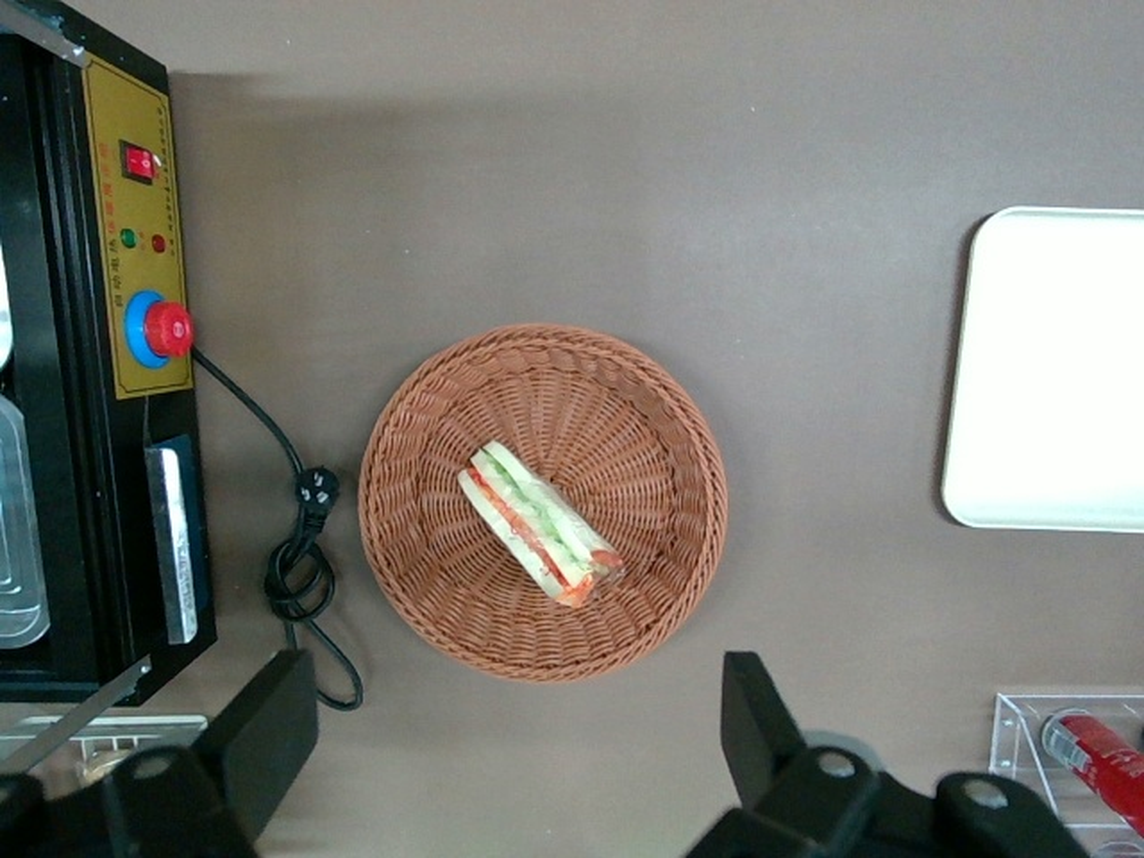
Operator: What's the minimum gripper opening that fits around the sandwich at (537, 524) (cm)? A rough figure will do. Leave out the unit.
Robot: 5
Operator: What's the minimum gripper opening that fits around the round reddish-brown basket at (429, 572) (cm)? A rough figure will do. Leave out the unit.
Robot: 29
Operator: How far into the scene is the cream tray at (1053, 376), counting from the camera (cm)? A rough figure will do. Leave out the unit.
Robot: 58
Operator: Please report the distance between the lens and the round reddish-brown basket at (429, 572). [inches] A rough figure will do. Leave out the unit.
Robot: 23
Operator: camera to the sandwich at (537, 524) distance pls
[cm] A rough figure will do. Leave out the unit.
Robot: 52
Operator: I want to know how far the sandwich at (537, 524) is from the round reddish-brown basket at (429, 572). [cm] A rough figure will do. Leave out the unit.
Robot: 13
